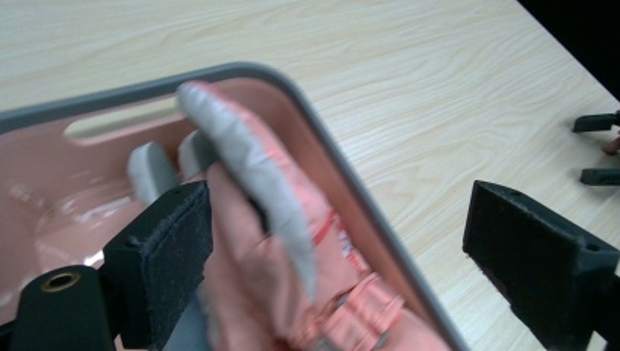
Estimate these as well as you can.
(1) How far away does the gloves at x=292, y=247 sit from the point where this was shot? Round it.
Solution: Somewhere near 0.16 m.
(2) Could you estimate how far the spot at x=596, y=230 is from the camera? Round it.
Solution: Roughly 0.37 m.
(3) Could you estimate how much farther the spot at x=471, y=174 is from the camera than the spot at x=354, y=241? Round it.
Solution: 0.14 m more distance.
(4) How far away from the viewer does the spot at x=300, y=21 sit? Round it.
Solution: Roughly 0.39 m.
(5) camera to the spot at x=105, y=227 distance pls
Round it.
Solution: Approximately 0.23 m.
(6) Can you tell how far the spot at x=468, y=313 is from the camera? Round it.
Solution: It's roughly 0.28 m from the lens.
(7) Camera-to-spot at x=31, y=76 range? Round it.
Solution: 0.27 m, roughly.
